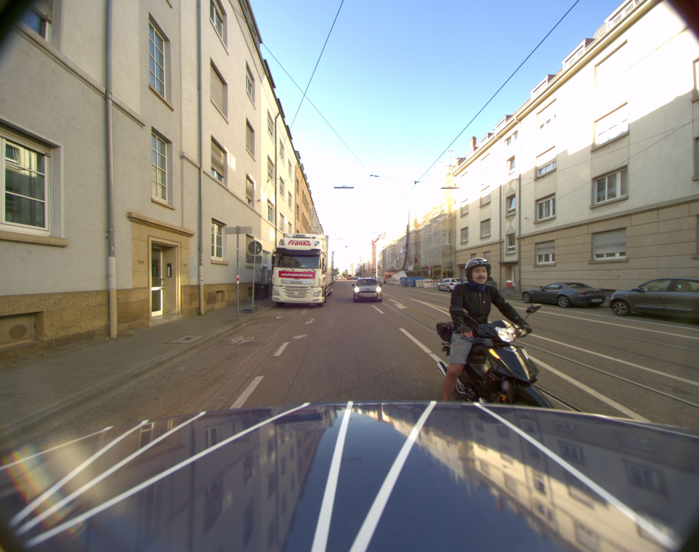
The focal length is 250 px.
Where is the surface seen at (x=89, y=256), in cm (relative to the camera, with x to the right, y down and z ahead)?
(-547, -47, 513)

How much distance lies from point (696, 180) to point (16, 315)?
21104 millimetres

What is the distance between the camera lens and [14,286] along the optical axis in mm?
3981

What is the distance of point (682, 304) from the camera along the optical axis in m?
7.87

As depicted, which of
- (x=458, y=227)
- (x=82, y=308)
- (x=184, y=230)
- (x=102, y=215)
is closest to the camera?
(x=82, y=308)

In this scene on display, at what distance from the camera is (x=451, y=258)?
103ft

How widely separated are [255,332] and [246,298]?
22.9ft

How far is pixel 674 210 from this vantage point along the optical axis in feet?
35.4

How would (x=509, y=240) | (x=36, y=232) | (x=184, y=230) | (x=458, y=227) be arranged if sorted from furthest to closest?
(x=458, y=227) > (x=509, y=240) > (x=184, y=230) > (x=36, y=232)

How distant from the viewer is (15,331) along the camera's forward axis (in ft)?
13.5

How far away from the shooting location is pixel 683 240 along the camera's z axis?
1055 centimetres

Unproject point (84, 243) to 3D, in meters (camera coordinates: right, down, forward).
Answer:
(-5.49, -0.73, 5.06)

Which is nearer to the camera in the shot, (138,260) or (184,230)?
(138,260)

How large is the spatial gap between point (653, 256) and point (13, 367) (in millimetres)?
21185

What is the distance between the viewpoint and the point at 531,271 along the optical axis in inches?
743

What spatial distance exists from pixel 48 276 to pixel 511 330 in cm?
735

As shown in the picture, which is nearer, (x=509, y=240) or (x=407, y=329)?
(x=407, y=329)

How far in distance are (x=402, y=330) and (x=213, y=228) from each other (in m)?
8.93

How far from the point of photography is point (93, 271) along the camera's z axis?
526cm

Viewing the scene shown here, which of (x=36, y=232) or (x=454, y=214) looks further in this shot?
(x=454, y=214)

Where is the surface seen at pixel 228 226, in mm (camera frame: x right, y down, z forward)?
(-5764, -2448, 11537)

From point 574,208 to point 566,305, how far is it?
24.7 ft

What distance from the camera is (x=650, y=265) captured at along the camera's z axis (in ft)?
38.3
